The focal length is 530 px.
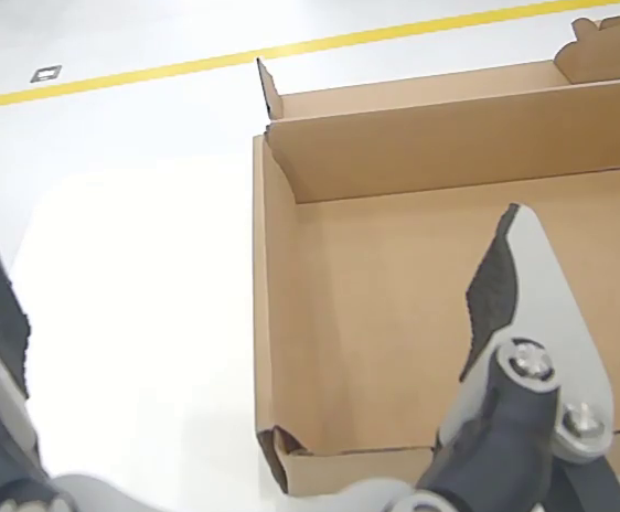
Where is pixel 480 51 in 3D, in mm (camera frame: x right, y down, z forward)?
(624, -744, 1936)

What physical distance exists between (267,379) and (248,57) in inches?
79.77

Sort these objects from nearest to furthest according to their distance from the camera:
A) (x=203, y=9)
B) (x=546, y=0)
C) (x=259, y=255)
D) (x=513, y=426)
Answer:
(x=513, y=426)
(x=259, y=255)
(x=546, y=0)
(x=203, y=9)

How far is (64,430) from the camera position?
11.80 inches

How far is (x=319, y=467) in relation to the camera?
23.3cm

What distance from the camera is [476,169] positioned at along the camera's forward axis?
394 millimetres

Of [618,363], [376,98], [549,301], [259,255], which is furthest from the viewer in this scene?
[376,98]

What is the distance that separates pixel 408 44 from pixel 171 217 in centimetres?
183.7

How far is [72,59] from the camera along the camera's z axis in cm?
221.3

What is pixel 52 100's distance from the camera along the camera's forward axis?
6.474ft

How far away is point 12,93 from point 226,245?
2190 millimetres

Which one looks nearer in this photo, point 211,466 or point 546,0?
point 211,466

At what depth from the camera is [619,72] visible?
1.563 ft

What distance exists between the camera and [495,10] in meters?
2.12

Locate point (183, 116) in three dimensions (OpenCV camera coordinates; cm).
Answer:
(-45.2, -50.1, 183.0)

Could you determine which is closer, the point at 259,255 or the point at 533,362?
the point at 533,362

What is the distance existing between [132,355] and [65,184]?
0.19 m

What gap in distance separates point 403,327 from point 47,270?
0.839 ft

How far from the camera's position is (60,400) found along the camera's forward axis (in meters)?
0.31

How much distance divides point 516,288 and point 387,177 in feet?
0.98

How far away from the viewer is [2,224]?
1.55m

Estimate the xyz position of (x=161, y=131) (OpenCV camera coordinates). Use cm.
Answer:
(-51.9, -43.4, 178.1)

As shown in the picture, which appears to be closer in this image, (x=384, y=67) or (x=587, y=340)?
(x=587, y=340)
